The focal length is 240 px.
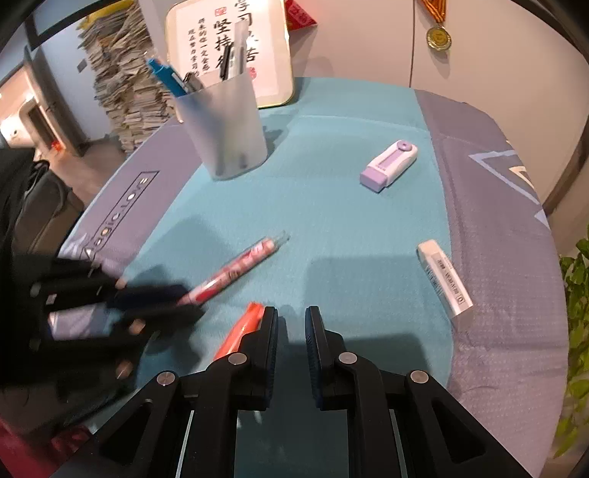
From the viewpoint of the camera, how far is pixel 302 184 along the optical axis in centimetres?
20.1

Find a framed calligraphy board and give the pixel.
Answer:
[228,37]

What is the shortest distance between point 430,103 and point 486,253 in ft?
0.925

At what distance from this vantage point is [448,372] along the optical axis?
10.0 centimetres

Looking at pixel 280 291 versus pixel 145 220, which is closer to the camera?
pixel 280 291

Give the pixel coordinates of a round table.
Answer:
(521, 335)

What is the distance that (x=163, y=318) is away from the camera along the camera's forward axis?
11.5 cm

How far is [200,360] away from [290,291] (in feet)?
0.241

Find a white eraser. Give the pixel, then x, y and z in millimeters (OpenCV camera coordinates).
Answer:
(445, 283), at (95, 27, 124)

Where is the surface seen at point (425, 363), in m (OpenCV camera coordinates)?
(0.076, 0.071, 0.107)

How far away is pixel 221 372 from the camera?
6.7 cm

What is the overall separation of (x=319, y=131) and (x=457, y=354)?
25.0 cm

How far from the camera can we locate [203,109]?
155 millimetres

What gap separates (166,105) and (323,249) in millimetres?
1110

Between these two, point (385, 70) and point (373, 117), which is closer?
point (373, 117)

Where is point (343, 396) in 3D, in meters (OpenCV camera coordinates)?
(0.017, 0.052, 0.064)

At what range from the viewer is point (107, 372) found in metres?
0.066

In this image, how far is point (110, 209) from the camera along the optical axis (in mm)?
228

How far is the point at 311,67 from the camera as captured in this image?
505 millimetres

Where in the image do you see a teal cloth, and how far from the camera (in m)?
[330,205], 0.182 m

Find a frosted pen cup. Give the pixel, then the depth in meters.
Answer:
(225, 125), 0.174 meters
